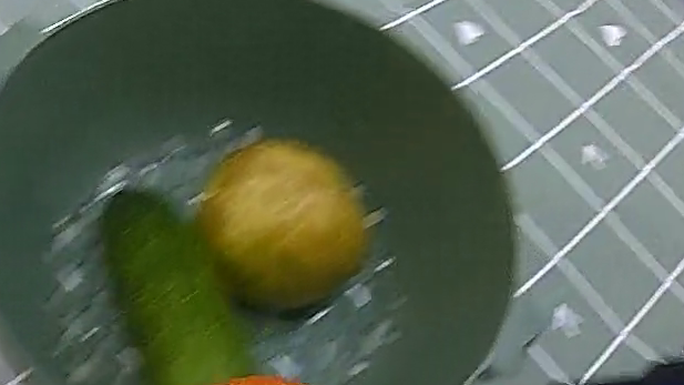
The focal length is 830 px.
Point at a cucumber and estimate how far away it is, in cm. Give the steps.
Position in the image: (182, 322)
Opposite edges: (123, 311), (216, 275)
Apparent span = √((216 - 123)² + (311 - 275)²) = 100 px
Physical span ≈ 3.3 cm
Distance from the camera = focal length · physical span / apparent span = 830 · 3.3 / 100 = 27.4 cm
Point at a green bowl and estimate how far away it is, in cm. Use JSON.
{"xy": [156, 81], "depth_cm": 34.0}
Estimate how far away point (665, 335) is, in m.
0.376
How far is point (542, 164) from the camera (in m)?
0.408
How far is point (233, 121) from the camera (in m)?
0.367
